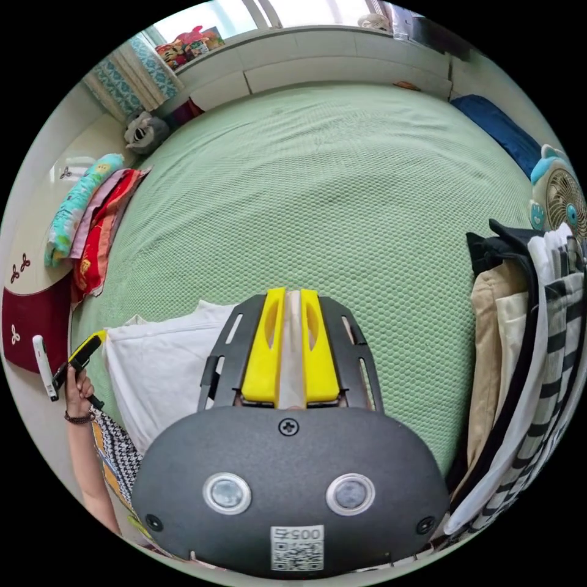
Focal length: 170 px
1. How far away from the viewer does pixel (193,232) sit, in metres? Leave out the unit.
0.276
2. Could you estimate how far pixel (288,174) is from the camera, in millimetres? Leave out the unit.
262
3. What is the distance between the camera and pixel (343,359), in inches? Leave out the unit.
2.8
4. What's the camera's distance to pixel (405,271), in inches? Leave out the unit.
7.2
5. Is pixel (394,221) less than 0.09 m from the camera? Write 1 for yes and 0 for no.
0
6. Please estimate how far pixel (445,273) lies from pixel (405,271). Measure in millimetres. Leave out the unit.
59
